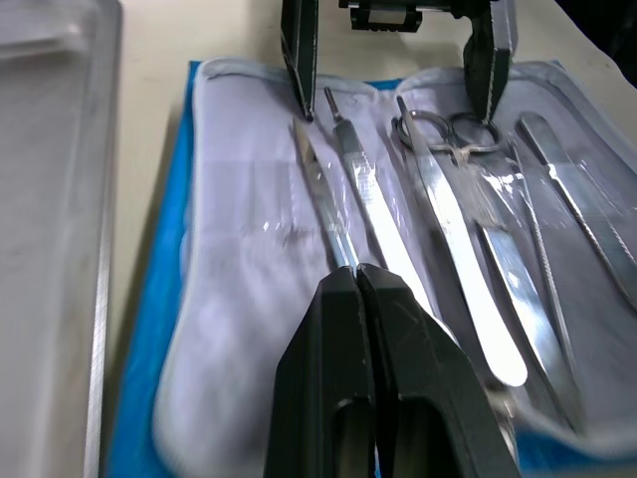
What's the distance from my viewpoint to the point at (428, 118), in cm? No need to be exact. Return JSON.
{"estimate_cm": 17}
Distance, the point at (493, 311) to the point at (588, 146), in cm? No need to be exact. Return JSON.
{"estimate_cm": 9}
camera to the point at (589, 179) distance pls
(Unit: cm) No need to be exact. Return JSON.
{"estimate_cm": 14}
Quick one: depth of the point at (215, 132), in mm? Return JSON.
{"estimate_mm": 150}
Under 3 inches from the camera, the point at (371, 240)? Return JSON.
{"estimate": false}
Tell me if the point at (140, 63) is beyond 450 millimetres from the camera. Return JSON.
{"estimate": false}
